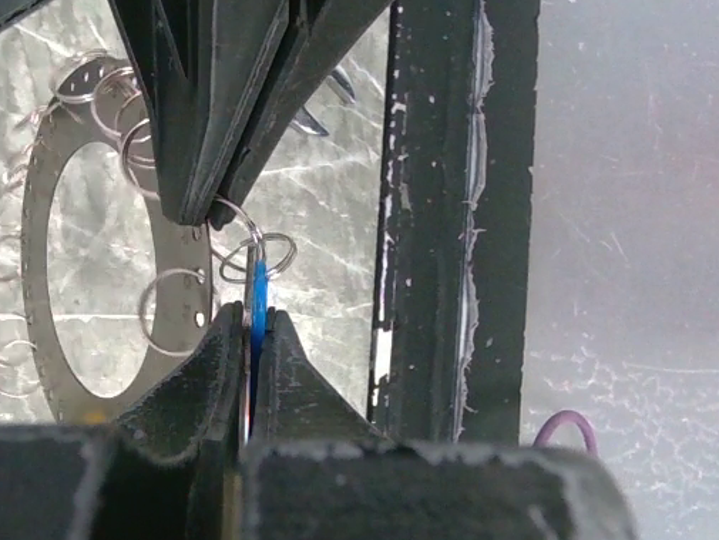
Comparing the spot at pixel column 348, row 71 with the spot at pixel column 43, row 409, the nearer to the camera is the spot at pixel column 43, row 409.
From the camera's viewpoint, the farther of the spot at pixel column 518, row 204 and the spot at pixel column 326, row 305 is the spot at pixel column 518, row 204.
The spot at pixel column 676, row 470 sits 53.9 centimeters from the camera.
